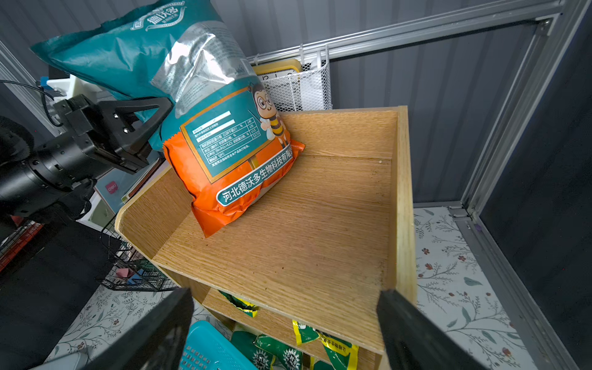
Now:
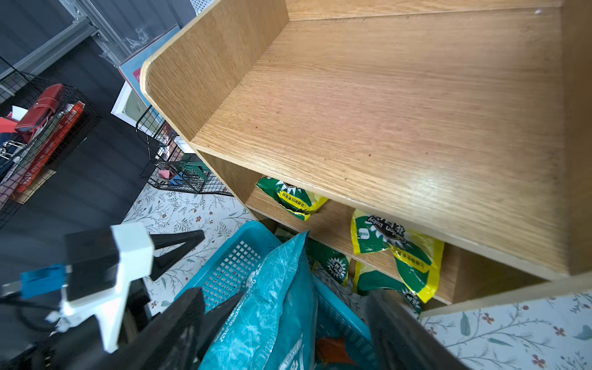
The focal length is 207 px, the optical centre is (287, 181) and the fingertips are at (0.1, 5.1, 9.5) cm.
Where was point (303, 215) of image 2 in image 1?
[251, 312]
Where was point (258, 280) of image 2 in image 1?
out of view
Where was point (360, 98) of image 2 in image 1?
[280, 220]
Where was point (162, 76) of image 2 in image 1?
[134, 216]
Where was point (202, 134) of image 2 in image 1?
[162, 252]
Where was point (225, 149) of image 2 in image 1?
[181, 266]
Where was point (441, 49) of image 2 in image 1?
[330, 184]
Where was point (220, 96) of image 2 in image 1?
[180, 217]
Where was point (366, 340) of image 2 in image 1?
out of view
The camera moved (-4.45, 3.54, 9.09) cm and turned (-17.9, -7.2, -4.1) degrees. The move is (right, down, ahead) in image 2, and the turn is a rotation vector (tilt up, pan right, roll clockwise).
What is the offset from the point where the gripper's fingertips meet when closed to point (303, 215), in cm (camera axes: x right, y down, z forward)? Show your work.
Same point in image 1: (251, 312)
Lens distortion: small
With the camera's turn undone = (251, 312) rotated by (17.9, 7.2, 4.1) degrees = (275, 232)
Shift in x = 275 - 303 = -28 px
Pixels from centre = 275 - 287 = -12 px
Depth = (focal length · move right - pixels from centre · move ahead) / shift = (207 · (-4.45) - (-12) · 9.09) / (-28) = (-921.15 - (-109.08)) / (-28) = -812.07 / (-28) = 29.0 cm
Right of the camera ≈ 2.2 cm
Down from the camera ≈ 4.4 cm
From the fingertips = (right, down, depth) - fingertips = (2.2, 4.4, 29.0) - (0.1, 5.1, 9.5) = (2.1, -0.7, 19.5) cm
Between the fingers? no
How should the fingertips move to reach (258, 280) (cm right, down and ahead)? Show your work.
Same point in image 1: out of view, so can't triangulate
Estimated depth ≈ 18.3 cm
Right of the camera ≈ -2.6 cm
Down from the camera ≈ 8.1 cm
From the fingertips = (right, down, depth) - fingertips = (-2.6, 8.1, 18.3) - (0.1, 5.1, 9.5) = (-2.7, 3.0, 8.8) cm
Between the fingers? no
